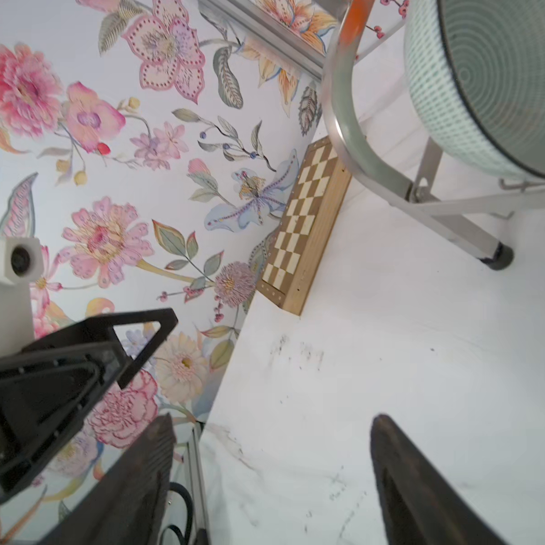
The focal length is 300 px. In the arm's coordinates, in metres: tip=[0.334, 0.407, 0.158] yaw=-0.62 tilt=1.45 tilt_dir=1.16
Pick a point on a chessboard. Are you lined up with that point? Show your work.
Chessboard: pixel (304, 230)
Spot straight below the gripper: (540, 507)
Offset right in the image ≈ -0.090 m
Offset up in the image ≈ 0.295 m
Image right, in the arm's axes = (cos(yaw), sin(yaw)) = (cos(-0.62), sin(-0.62)) = (0.814, -0.581)
Image up, in the arm's axes = (-sin(yaw), cos(yaw)) = (0.581, 0.814)
Move = offset right × image right + offset up × image up = -0.090 × (0.814, -0.581) + 0.295 × (0.581, 0.814) = (0.098, 0.292) m
Goal = tip + move = (0.334, 0.407) + (0.098, 0.292) = (0.432, 0.699) m
Distance to move = √(0.098² + 0.292²) = 0.308 m
Lined up (within 0.02 m)? 0.308 ≥ 0.02, so no
